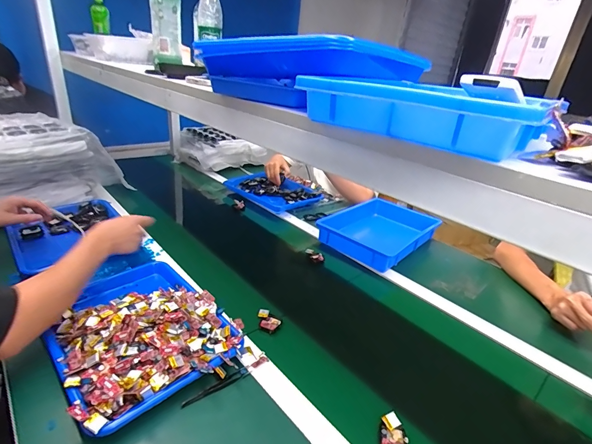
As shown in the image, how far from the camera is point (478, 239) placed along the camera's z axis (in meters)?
2.24

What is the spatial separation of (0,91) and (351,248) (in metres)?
0.80

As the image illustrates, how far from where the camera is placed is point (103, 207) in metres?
0.99

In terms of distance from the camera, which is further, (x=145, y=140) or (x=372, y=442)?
(x=145, y=140)

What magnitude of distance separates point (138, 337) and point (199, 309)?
0.12 metres

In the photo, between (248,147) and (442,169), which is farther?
(248,147)

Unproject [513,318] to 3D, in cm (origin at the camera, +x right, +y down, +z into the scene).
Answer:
(62.5, 27.6, 96.1)

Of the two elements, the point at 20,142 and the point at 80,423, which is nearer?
the point at 80,423

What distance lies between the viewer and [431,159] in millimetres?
292

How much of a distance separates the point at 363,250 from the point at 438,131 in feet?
2.07

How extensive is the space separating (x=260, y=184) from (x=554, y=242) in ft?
3.50

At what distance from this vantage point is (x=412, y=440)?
18.51 inches

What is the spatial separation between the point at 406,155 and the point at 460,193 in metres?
0.06

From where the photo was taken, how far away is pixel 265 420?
550 mm

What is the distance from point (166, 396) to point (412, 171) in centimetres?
44.6

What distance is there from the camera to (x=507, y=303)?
971 millimetres

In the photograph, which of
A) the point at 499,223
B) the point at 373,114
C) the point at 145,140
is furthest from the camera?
the point at 145,140

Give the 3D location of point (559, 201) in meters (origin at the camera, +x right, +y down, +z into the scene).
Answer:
(0.183, -0.014, 0.232)

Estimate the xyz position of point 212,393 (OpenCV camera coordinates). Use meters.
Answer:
(-0.129, 0.264, 0.515)

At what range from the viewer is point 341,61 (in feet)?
1.52

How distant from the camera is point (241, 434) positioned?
53.4 centimetres

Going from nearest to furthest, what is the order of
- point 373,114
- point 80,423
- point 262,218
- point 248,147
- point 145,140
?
point 373,114 → point 80,423 → point 262,218 → point 248,147 → point 145,140

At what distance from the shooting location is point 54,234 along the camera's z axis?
0.86 meters
